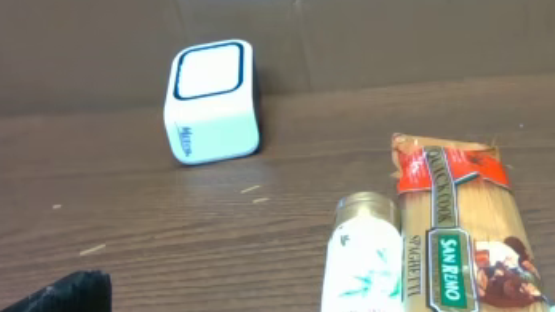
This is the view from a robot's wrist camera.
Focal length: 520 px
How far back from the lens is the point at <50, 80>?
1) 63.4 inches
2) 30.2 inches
2
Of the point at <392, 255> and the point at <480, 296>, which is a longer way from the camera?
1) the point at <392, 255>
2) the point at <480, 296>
1
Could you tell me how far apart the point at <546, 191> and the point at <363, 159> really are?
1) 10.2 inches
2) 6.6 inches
2
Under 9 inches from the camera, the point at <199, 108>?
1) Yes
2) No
2
